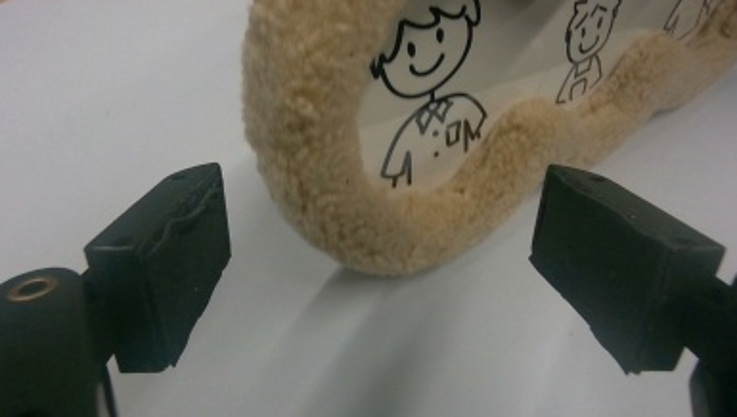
distance from camera to the spot at pixel (106, 264)? Report lengths in inches. Round it. Tell me briefly. -> About 3 inches.
If you measured straight from the spot at pixel (295, 255) to the spot at pixel (466, 215) with a ruler, what would you get? Report lengths in inches. Round it. Answer in a sentence. -> It's about 3 inches.
How much distance separates the camera from the spot at pixel (393, 285)? Report lengths in inches. Round it. Tell me briefly. -> Maybe 6 inches.
please estimate depth for the spot at pixel (123, 48)
Report lengths in inches. Round it. Answer in a sentence. -> That's 10 inches.
